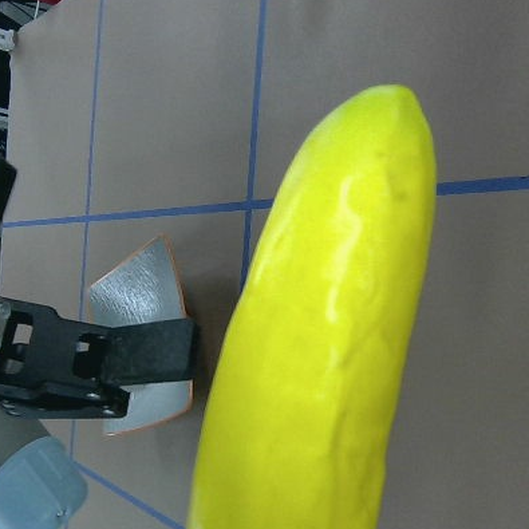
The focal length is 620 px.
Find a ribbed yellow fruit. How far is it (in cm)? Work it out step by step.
Position in the image: (288, 482)
Opposite edges: (224, 342), (401, 374)
Span in pixels = √((401 − 224)² + (374 − 342)²) = 180 px
Actual span ≈ 3.8 cm
Distance = focal length × actual span / span in pixels = 620 × 3.8 / 180 = 13.1 cm
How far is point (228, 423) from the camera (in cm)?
13.2
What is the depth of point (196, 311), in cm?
76.6
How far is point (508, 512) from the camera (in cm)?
45.3
